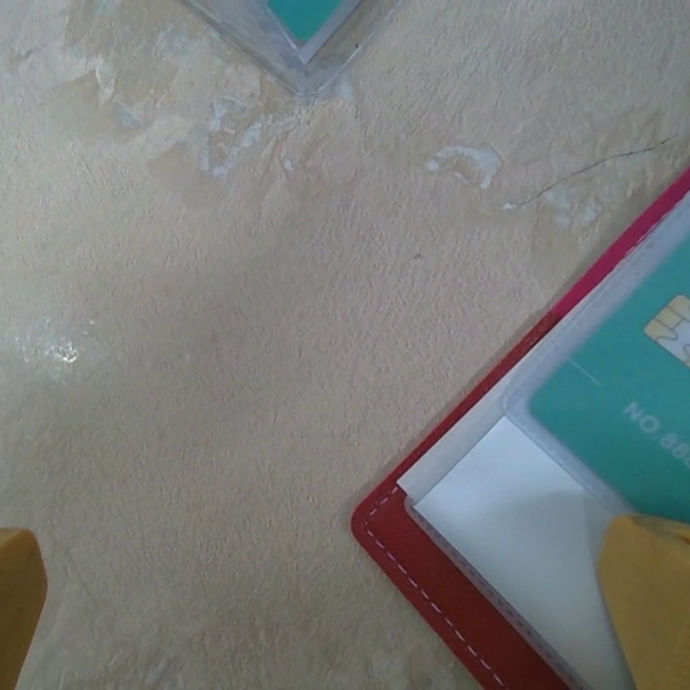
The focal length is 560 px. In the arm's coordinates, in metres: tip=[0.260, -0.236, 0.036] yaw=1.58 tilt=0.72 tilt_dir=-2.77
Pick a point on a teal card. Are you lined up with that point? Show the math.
Teal card: pixel (663, 401)
Where the gripper would land if lowered straight down: (345, 530)
Offset right in the picture: about 0.057 m
Offset up in the picture: about 0.023 m
Picture right, in the arm's axes = (cos(yaw), sin(yaw)) = (cos(1.58), sin(1.58)) = (-0.009, 1.000)
Picture up, in the arm's axes = (-sin(yaw), cos(yaw)) = (-1.000, -0.009)
Move = offset right * picture right + offset up * picture up = 0.057 * (-0.009, 1.000) + 0.023 * (-1.000, -0.009) = (-0.024, 0.057) m
Target = tip + move = (0.260, -0.236) + (-0.024, 0.057) = (0.236, -0.179) m
Length of the move = sqrt((-0.024)^2 + 0.057^2) = 0.062 m
Lined up (within 0.02 m)? 0.062 >= 0.02, so no
